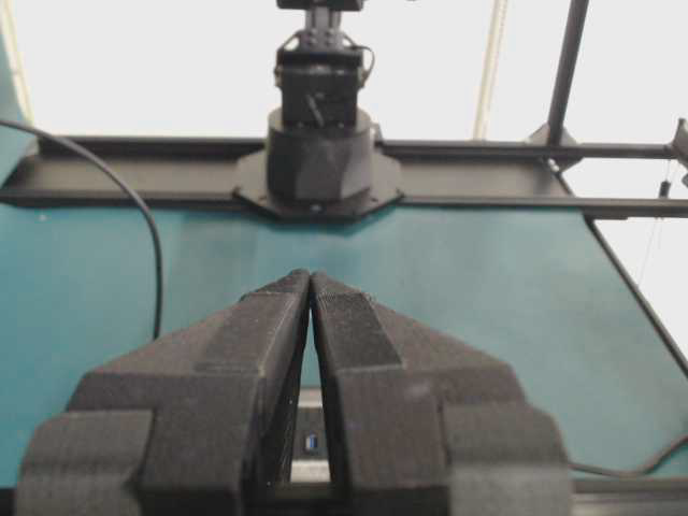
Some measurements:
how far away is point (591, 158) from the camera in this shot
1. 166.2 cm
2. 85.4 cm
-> 2. 85.4 cm
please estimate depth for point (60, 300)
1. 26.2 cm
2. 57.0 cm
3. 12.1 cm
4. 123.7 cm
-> 2. 57.0 cm
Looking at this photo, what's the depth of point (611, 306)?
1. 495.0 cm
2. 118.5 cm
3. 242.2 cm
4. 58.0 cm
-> 4. 58.0 cm
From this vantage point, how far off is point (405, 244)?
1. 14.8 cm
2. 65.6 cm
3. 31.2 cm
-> 2. 65.6 cm
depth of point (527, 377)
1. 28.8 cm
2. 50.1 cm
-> 2. 50.1 cm
